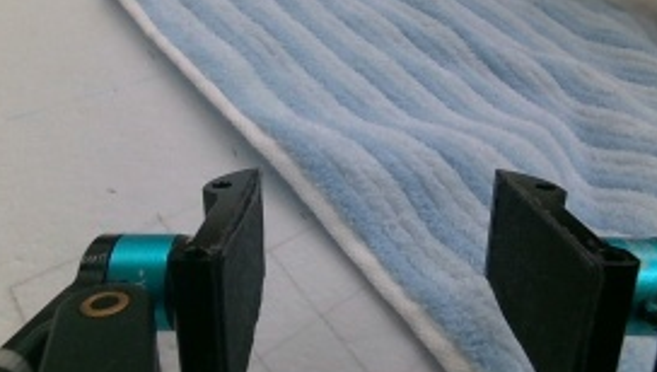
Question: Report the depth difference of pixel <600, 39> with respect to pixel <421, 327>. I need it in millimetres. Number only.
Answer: 140

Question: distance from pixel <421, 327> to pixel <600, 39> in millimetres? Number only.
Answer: 218

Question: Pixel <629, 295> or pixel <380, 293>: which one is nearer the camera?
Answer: pixel <629, 295>

